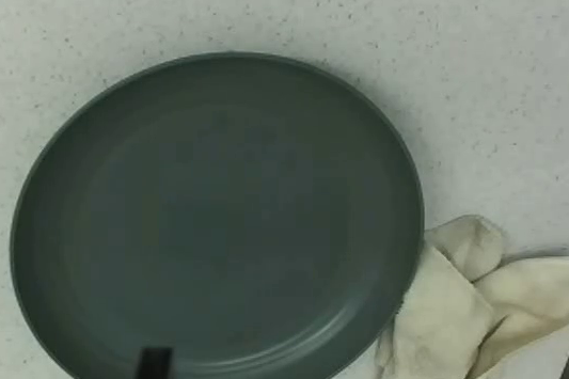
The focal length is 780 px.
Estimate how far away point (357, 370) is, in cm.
58.3
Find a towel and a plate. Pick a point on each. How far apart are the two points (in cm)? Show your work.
Towel: pixel (429, 336), depth ≈ 51.4 cm
Plate: pixel (227, 219), depth ≈ 49.3 cm
Gap across the image ≈ 15.3 cm
Depth gap = 51.4 - 49.3 = 2.1 cm
Total distance = √(gap across the image² + depth gap²) = √(15.3² + 2.1²) = 15.4 cm
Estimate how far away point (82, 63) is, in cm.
43.3
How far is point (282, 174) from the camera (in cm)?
48.3
